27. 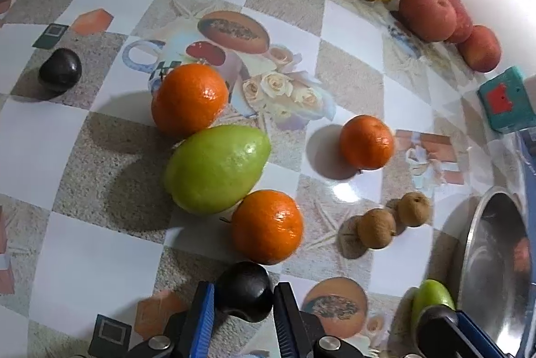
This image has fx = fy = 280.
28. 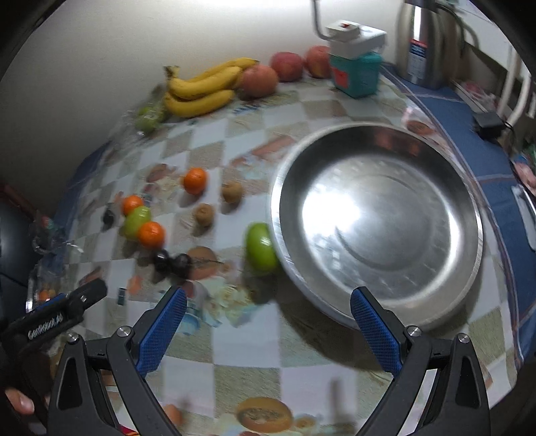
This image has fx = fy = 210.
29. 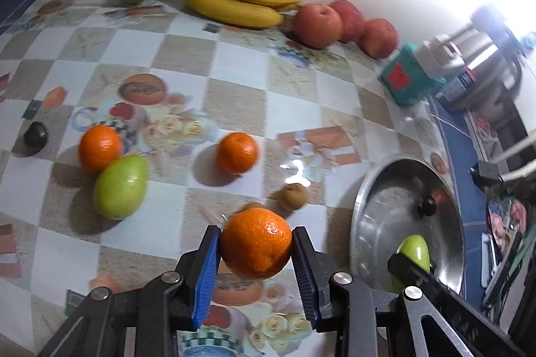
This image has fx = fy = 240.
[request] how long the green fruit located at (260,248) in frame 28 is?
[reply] 5 centimeters
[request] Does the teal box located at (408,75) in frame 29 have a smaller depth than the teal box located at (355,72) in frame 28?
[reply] no
